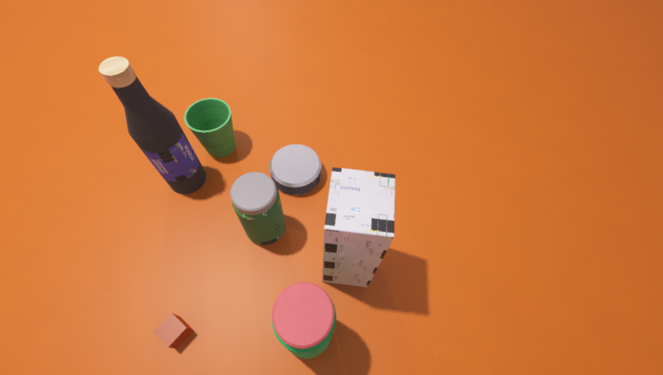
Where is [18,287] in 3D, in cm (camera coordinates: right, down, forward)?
(-43.4, 13.9, 45.4)

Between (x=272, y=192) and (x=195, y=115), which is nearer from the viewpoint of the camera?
(x=272, y=192)

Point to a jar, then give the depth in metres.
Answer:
[258, 207], 0.396 metres

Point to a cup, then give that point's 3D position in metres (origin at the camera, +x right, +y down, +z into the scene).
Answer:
(209, 119), at (-0.210, -0.116, 0.562)

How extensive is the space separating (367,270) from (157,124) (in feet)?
1.043

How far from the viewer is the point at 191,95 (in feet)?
2.120

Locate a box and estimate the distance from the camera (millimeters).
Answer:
(357, 225), 306 millimeters

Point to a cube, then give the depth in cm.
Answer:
[173, 331], 40.7 cm

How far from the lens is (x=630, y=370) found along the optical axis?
42.7 cm

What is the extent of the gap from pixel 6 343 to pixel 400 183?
1.937ft

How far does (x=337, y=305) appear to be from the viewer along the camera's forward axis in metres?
0.456

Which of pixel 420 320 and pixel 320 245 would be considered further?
pixel 320 245

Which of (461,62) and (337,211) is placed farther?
(461,62)

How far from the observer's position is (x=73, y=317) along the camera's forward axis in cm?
43.7

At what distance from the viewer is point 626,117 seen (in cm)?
65.6

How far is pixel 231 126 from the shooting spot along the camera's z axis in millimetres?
536

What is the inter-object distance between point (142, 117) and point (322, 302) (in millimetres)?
305

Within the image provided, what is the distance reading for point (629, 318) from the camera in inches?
18.14

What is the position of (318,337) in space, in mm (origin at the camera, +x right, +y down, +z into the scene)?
(-12, 139, 303)

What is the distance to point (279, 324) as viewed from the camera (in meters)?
0.308

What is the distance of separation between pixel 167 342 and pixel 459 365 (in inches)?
14.53
